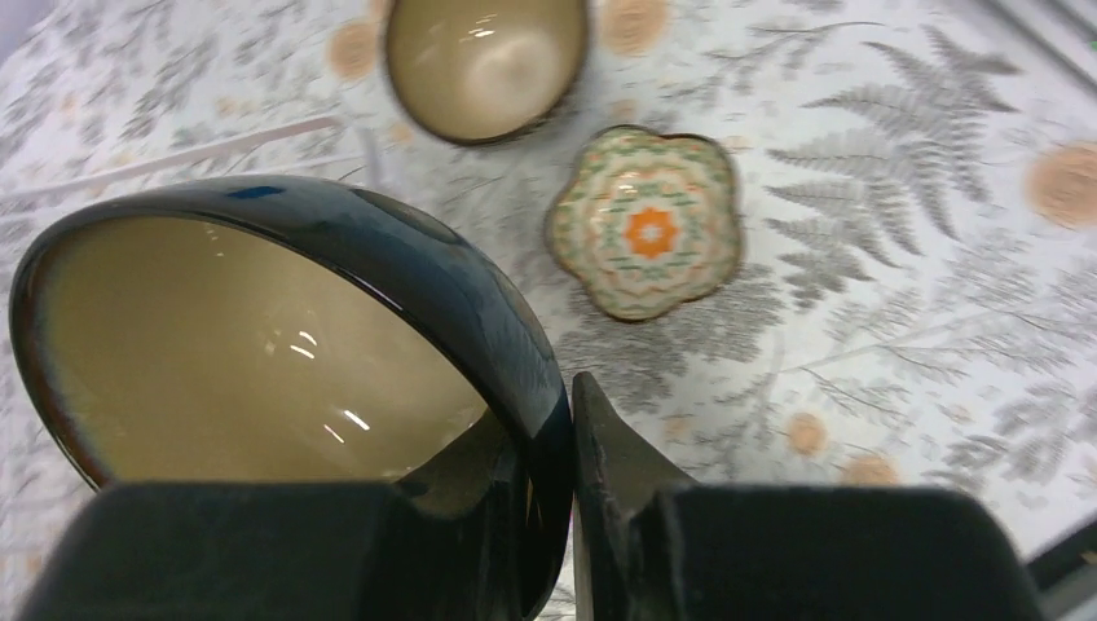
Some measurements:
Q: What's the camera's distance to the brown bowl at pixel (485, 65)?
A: 33.2 cm
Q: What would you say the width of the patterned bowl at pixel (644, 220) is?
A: 9.7 cm
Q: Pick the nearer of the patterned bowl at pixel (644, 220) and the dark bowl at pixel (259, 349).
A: The dark bowl
